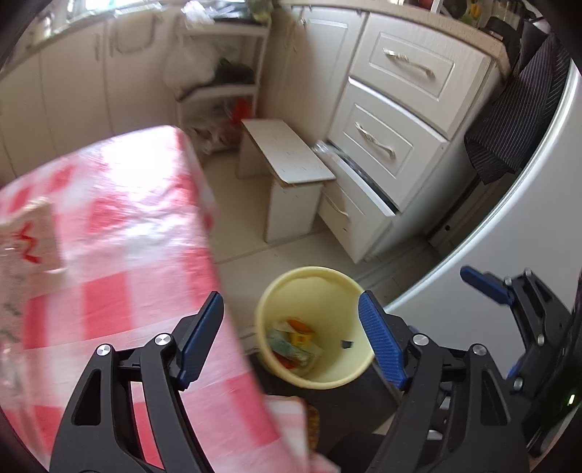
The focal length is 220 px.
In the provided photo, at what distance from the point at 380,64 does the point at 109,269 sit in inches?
24.37

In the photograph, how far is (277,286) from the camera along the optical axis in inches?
14.42

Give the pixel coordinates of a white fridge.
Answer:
(509, 233)

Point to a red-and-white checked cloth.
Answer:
(120,233)

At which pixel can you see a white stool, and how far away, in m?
[287,174], 0.555 m

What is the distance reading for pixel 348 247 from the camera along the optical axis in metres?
0.656

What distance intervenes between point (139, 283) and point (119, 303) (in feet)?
0.086

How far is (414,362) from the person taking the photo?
63mm

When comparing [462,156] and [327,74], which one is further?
[327,74]

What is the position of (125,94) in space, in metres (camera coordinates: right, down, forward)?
(-0.733, -0.632, 0.645)

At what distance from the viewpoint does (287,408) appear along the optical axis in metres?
0.240

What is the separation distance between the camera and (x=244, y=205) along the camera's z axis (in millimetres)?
803

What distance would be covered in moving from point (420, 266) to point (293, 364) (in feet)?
2.224

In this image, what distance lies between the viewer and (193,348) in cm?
7.5

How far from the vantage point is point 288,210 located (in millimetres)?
652

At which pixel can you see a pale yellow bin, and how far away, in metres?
[349, 368], 0.340 metres

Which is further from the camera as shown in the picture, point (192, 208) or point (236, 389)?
point (192, 208)

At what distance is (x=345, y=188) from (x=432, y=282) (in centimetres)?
35.7

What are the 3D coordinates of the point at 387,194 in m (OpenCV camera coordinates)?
(0.243, -0.104, 0.516)

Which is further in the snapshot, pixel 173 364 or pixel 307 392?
pixel 307 392

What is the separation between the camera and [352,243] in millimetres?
633

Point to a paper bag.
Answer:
[28, 237]
